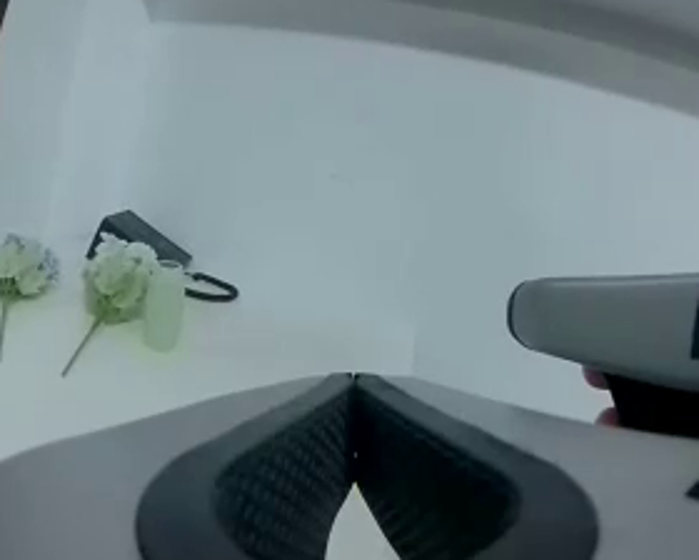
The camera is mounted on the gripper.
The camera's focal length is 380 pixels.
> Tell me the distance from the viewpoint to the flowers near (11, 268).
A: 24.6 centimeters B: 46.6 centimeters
B
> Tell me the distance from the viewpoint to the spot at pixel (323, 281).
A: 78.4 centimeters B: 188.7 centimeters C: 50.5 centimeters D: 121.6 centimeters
A
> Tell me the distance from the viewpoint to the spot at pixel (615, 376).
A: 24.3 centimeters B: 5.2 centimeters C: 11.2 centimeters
C
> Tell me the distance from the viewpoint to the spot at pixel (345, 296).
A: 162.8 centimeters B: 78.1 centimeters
B
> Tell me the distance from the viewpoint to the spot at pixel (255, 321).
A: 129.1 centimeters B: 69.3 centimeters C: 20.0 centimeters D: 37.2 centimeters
B
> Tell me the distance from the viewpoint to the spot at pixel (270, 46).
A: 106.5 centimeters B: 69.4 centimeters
B
